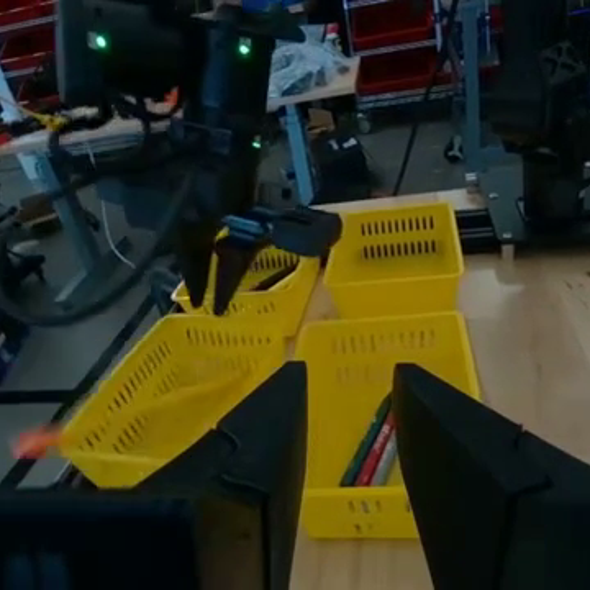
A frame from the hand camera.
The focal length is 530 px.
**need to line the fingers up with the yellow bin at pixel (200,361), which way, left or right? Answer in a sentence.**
For alignment with the yellow bin at pixel (200,361), the direction of travel is left.

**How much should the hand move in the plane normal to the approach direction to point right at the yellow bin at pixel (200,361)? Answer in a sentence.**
To line the gripper up with the yellow bin at pixel (200,361) in its own frame, it should move 101 millimetres to the left and 138 millimetres down.

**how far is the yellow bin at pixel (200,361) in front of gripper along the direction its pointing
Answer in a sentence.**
In the pointing direction, the distance still to close between the jaws and the yellow bin at pixel (200,361) is 291 millimetres.

